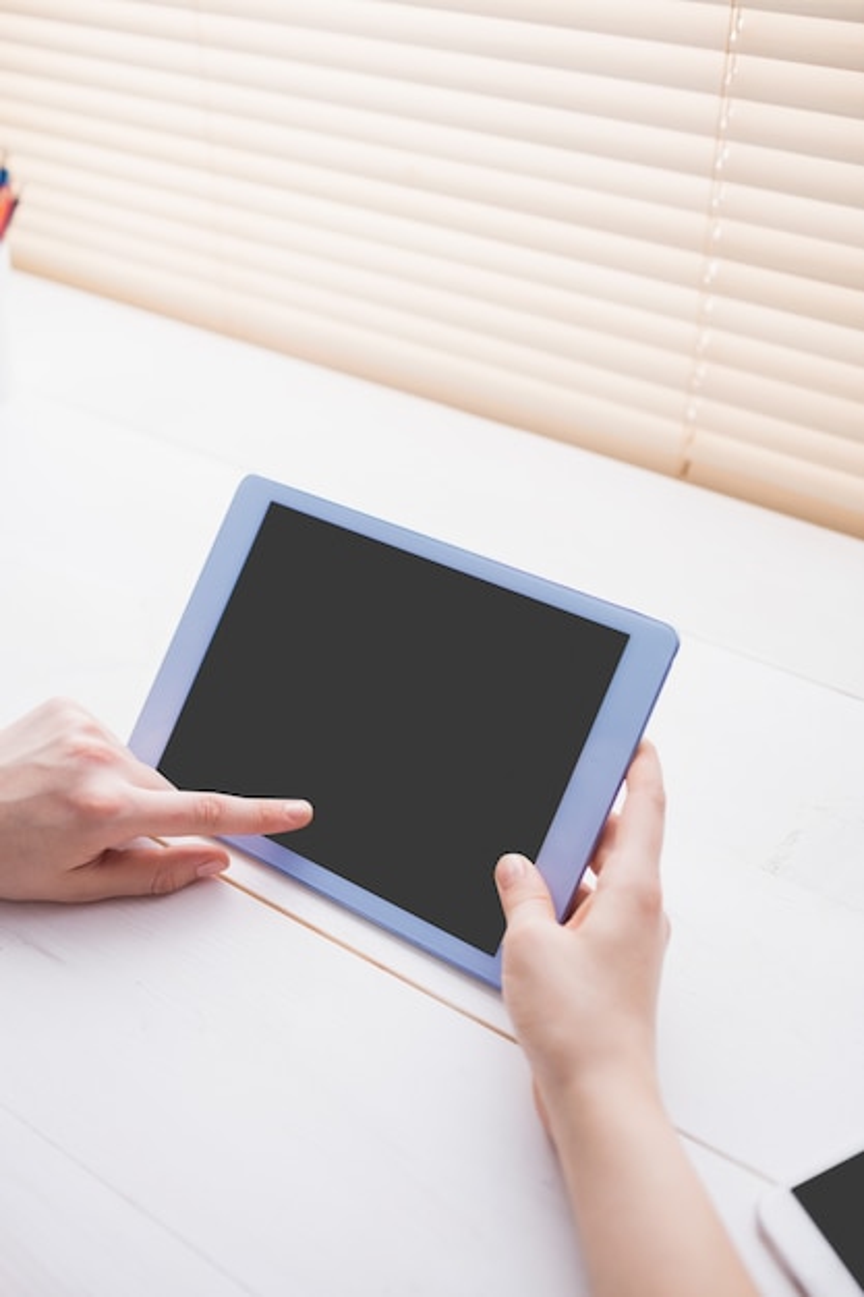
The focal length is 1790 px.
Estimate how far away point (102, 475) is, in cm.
115.0
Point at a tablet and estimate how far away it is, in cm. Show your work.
Location: (400, 713)
Edges: (185, 614), (608, 809)
Size in the image = sqrt((608 - 185)^2 + (809 - 614)^2) = 466 px
Real size ≈ 23.0 cm
Distance = focal length * real size / size in the image = 1790 * 23.0 / 466 = 88.3 cm
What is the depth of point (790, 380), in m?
1.104
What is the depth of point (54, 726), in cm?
88.1
